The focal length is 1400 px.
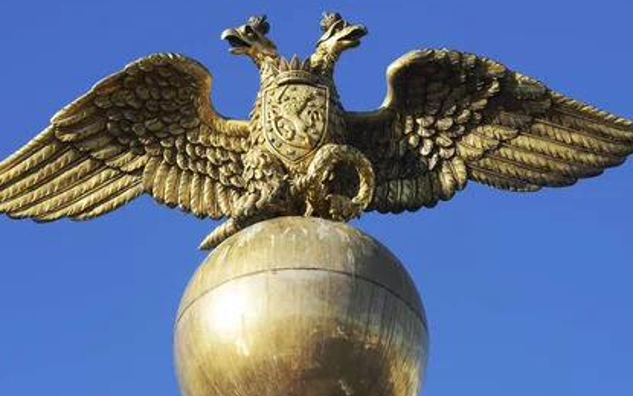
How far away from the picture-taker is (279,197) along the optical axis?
33.1 feet

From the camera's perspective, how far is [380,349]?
8.65 metres

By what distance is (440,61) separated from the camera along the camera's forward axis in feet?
37.3

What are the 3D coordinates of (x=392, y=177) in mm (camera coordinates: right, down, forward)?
(629, -170, 11563)

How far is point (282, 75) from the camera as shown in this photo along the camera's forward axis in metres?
11.0

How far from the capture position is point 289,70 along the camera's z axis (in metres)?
11.0

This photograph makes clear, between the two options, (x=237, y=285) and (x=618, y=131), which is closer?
(x=237, y=285)

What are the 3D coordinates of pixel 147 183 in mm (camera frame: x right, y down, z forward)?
(-1389, -119, 11483)

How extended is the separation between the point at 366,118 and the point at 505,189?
1.29m

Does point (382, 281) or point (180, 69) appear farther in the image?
point (180, 69)

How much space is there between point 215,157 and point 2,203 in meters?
1.77

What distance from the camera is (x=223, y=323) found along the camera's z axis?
8654 mm

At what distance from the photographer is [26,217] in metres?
11.4

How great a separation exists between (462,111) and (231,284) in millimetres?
3563

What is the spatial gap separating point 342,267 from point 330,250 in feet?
0.50

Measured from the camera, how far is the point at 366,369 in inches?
338

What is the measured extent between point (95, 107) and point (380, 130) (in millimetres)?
2350

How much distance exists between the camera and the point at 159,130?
38.1ft

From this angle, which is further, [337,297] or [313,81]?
[313,81]

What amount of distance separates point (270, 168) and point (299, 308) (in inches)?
81.2

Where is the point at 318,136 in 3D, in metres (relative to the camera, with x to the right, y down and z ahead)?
(0.01, -0.47, 10.56)
